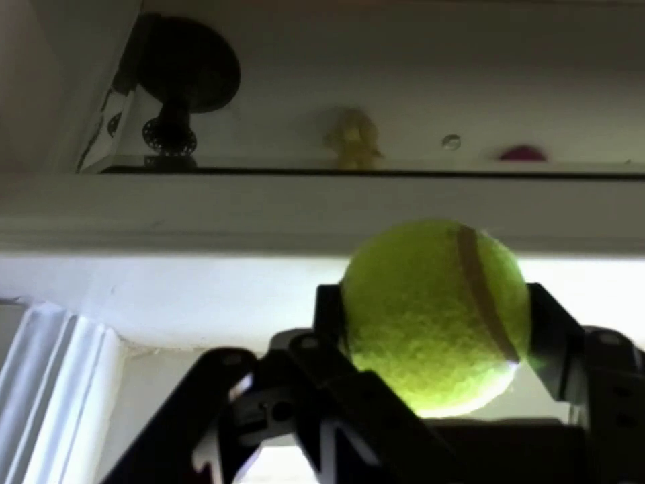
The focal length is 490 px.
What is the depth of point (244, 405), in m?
0.11
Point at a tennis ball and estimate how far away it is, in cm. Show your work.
Location: (425, 350)
Edges: (344, 321), (530, 316)
Apparent span = sqrt((530 - 344)**2 + (321 - 316)**2) = 186 px
True span ~ 5.3 cm
Distance from the camera = focal length * true span / apparent span = 490 * 5.3 / 186 = 14.0 cm
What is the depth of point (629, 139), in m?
0.52
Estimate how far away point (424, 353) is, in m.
0.13
